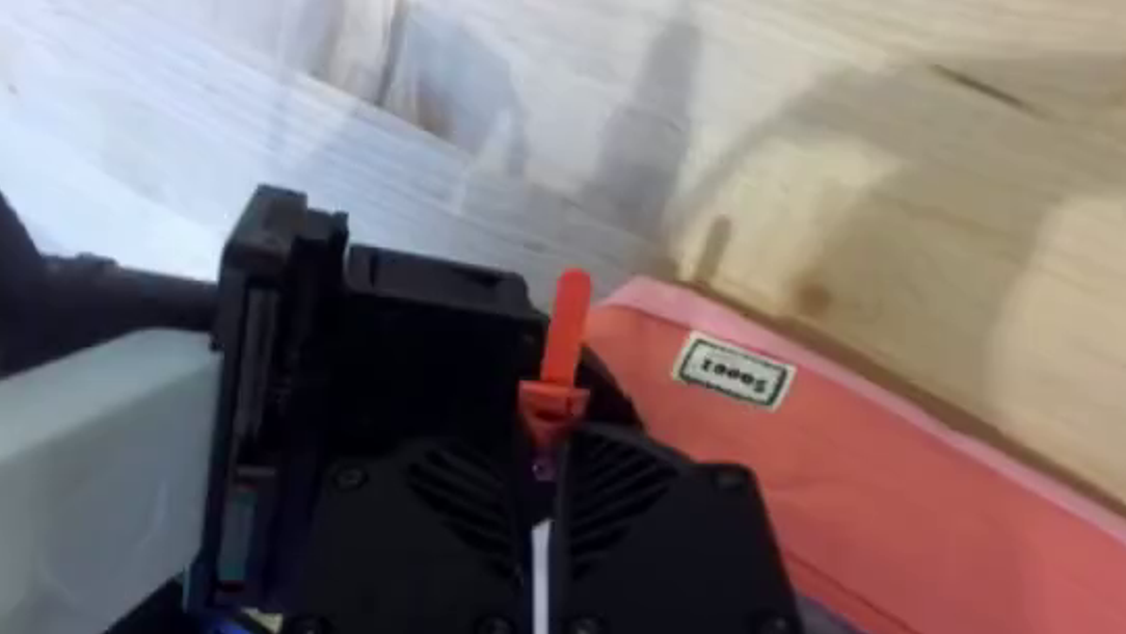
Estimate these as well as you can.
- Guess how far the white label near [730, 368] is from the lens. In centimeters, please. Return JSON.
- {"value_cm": 25.7}
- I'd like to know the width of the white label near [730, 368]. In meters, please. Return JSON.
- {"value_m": 0.018}
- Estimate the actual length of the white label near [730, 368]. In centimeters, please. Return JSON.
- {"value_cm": 3.8}
